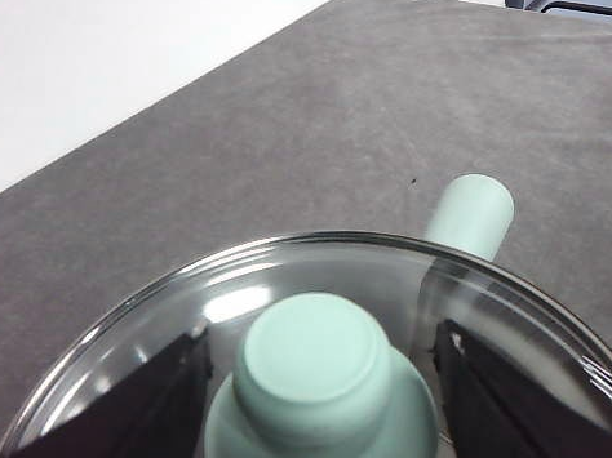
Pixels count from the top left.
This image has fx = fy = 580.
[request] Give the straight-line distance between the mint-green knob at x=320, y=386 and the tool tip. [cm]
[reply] 1.6 centimeters
